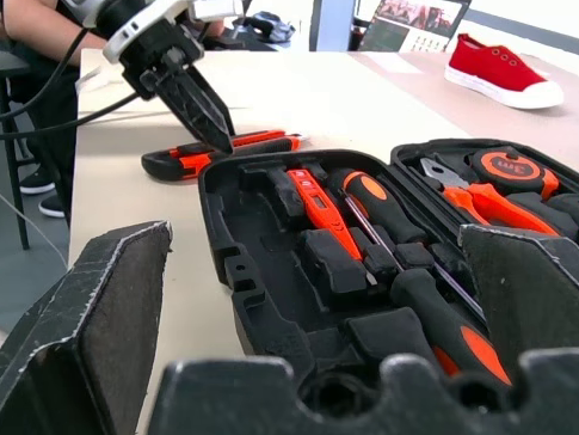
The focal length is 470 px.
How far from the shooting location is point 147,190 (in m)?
0.35

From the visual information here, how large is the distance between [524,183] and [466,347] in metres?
0.19

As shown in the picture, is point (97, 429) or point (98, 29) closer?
point (97, 429)

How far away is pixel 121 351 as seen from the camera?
6.9 cm

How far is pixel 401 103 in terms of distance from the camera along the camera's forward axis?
612mm

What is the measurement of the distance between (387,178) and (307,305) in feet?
0.45

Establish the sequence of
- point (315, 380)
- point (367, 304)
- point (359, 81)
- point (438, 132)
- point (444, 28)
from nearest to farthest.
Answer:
point (315, 380), point (367, 304), point (438, 132), point (359, 81), point (444, 28)

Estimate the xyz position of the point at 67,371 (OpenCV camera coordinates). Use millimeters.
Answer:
(-28, 19, 58)

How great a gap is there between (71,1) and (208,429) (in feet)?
1.14

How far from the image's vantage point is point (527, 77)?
1.982ft

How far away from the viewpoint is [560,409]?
4.4 cm

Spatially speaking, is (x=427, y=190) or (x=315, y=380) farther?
(x=427, y=190)

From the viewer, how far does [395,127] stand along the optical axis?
20.79 inches

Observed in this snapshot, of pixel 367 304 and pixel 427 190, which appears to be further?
pixel 427 190

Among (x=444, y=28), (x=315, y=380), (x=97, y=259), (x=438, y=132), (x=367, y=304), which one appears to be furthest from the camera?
(x=444, y=28)

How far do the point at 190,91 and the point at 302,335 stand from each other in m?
0.21

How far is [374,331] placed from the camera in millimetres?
215

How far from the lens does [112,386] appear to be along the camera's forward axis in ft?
0.21

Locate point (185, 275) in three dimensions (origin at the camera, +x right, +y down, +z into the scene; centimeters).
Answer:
(-6.1, 3.4, 27.6)

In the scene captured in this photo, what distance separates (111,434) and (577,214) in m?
0.33

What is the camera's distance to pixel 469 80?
2.099 ft

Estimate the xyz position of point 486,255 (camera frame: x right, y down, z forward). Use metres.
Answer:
(0.038, 0.007, 0.091)

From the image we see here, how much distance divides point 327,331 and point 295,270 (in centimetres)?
5.7
